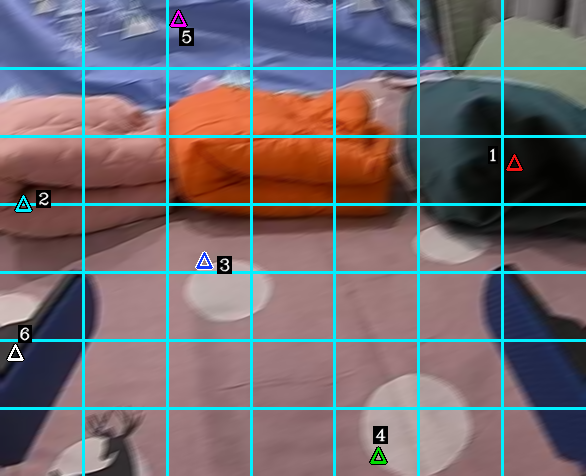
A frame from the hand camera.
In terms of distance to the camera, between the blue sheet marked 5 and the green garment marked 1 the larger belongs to the blue sheet.
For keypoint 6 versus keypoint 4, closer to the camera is keypoint 6.
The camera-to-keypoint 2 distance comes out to 15.9 inches.
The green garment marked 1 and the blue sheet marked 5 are 37.6 inches apart.
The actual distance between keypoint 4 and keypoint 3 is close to 9.0 inches.
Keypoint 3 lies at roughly 15.8 inches from the camera.
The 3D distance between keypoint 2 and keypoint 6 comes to 15.4 inches.
